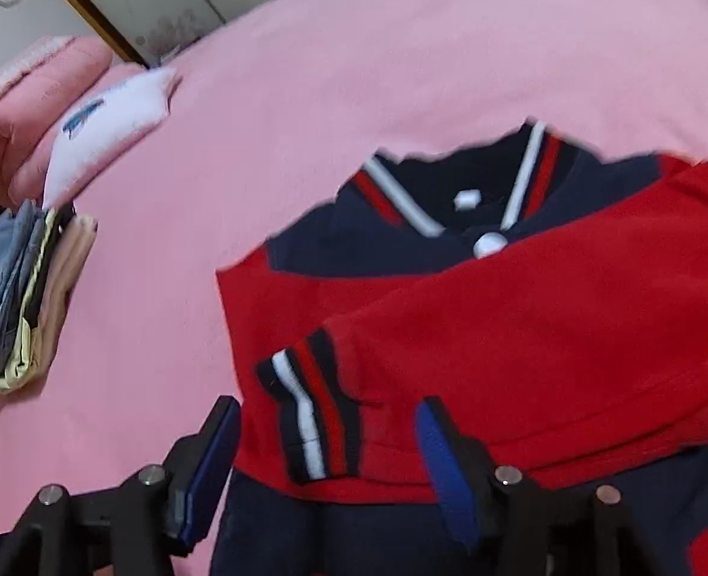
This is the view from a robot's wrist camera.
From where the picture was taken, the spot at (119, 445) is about 24 cm away.
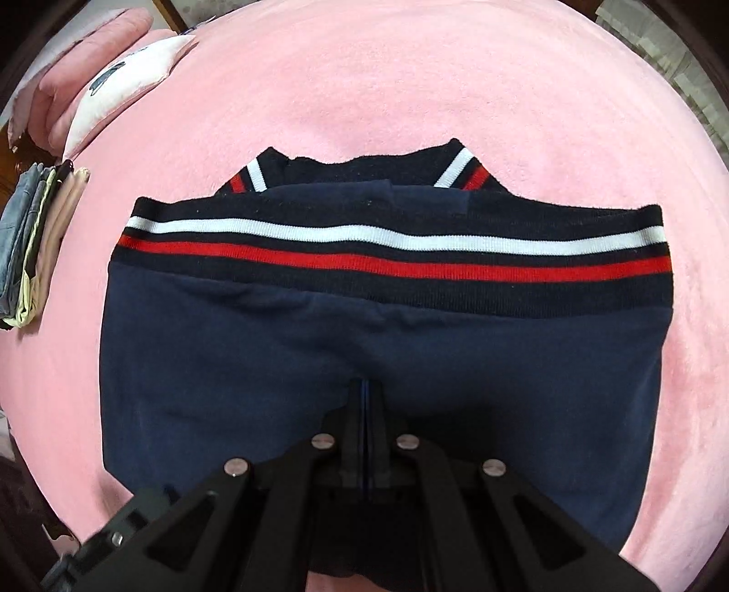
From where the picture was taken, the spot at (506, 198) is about 15 cm away.
